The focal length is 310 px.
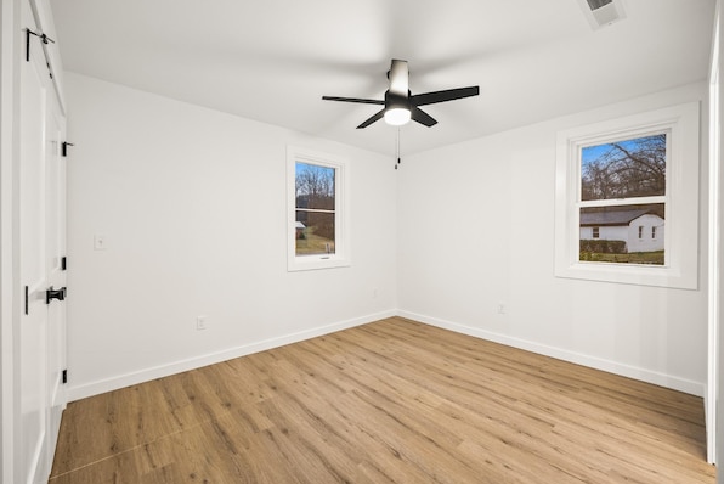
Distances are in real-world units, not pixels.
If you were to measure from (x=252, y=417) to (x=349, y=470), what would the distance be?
853 mm

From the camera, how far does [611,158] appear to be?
3.18 meters

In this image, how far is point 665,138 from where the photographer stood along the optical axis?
2.86 metres

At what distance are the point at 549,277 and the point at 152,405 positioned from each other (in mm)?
3888

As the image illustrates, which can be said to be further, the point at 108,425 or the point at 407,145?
the point at 407,145

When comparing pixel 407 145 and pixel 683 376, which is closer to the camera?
pixel 683 376

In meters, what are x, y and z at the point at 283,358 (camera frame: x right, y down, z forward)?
(-0.83, 1.22, 3.25)

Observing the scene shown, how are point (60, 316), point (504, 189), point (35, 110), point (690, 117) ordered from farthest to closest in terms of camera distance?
point (504, 189)
point (690, 117)
point (60, 316)
point (35, 110)

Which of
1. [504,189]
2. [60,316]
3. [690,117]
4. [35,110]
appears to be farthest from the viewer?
[504,189]

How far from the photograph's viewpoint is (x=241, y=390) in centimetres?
256

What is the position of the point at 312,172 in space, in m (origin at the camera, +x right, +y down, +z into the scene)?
(-0.66, -0.93, 4.15)

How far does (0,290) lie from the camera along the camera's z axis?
2.86ft

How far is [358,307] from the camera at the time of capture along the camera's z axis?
14.9 ft

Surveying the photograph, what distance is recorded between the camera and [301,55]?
7.19ft

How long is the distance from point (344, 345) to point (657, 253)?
10.5 feet

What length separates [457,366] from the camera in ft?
10.2

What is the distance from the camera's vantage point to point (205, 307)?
3.06m

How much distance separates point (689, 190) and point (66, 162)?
4.95 meters

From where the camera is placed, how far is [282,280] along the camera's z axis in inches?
144

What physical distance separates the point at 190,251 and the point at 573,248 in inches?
155

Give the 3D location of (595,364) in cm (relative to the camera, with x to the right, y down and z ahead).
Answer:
(228, 120, 308)

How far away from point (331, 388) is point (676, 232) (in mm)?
3240
